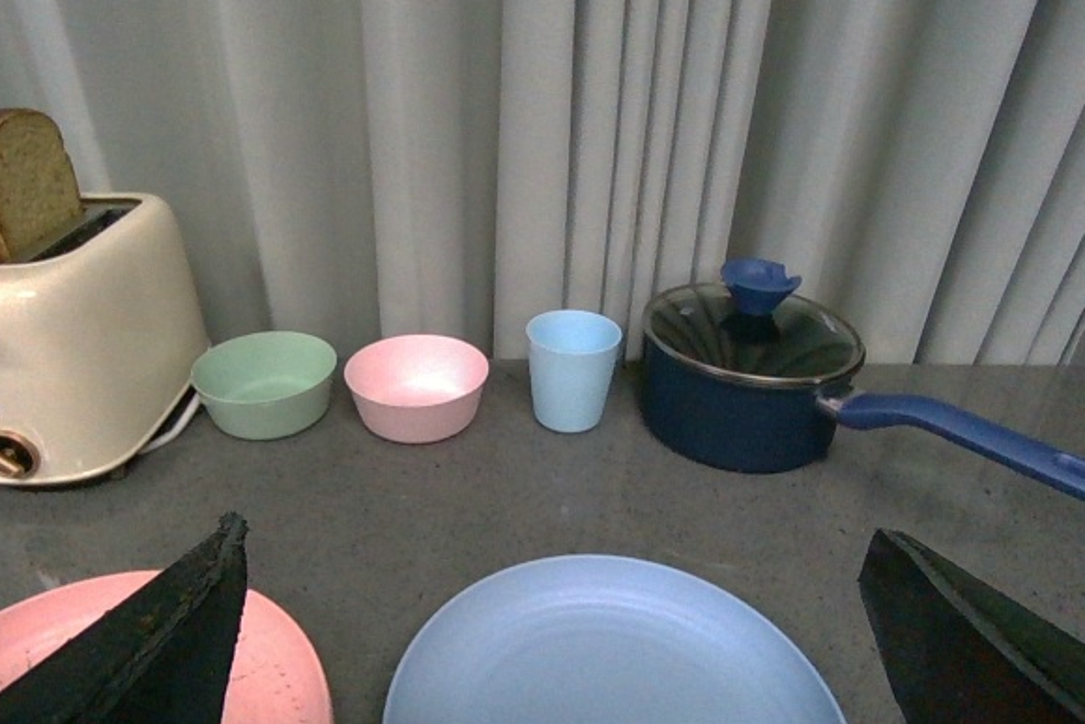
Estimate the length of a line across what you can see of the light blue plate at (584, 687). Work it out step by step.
Physical size ≈ 22.1 cm
Edge pixels: (391, 689), (827, 689)
Size in pixels = 827 − 391 = 436 px
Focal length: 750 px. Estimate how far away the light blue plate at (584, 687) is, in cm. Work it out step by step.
Distance = focal length × physical size / size in pixels = 750 × 22.1 / 436 = 38.0 cm
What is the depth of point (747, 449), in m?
0.557
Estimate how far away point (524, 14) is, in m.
0.543
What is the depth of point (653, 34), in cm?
55.6
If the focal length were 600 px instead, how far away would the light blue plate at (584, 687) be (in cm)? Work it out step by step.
Distance = focal length × physical size / size in pixels = 600 × 22.1 / 436 = 30.4 cm
